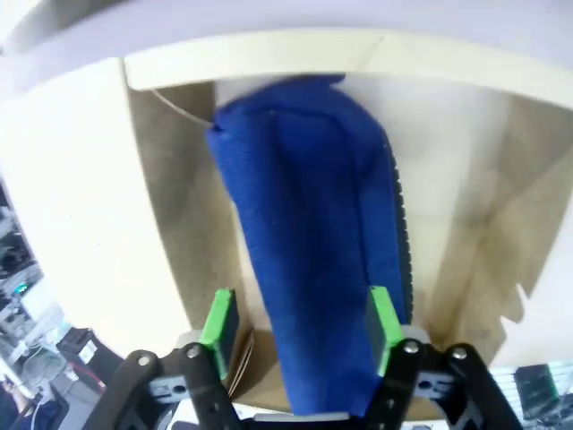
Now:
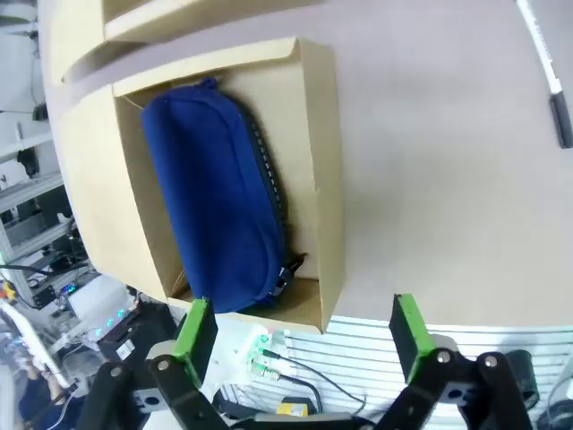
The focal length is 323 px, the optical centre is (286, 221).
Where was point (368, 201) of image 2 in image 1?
hidden
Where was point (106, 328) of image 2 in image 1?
[64, 327]
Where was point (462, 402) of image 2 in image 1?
on the gripper
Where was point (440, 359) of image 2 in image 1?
on the gripper
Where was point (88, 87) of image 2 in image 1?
[49, 61]
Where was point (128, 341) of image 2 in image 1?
[90, 342]
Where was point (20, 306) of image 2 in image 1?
out of view
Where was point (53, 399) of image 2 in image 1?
[21, 411]
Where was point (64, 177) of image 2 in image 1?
[14, 199]
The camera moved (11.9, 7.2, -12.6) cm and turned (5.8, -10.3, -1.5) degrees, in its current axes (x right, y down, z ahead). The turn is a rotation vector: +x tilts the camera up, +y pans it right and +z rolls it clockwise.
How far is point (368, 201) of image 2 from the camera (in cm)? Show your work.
Same point in image 1: hidden, so can't triangulate
Depth ≈ 30.2 cm
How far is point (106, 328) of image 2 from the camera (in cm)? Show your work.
Same point in image 1: (64, 327)
Lens distortion: too large to triangulate
Depth ≈ 191.2 cm
